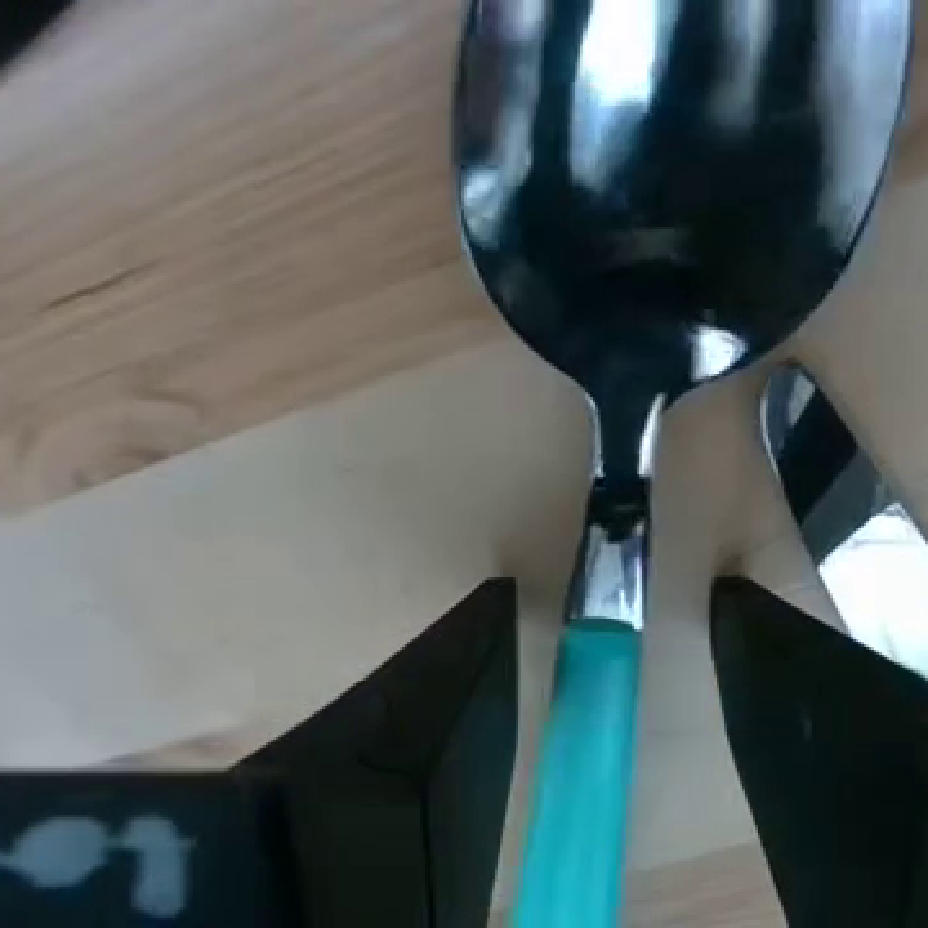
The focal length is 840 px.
In my own camera frame, to point at the bowl at pixel [674, 155] I have to go up.
The knife blade at pixel [851, 558] lies roughly 29 millimetres from the fingertips.
For a straight-on approach to the handle at pixel [591, 710], shift the end effector 5 millimetres left and 7 millimetres down.
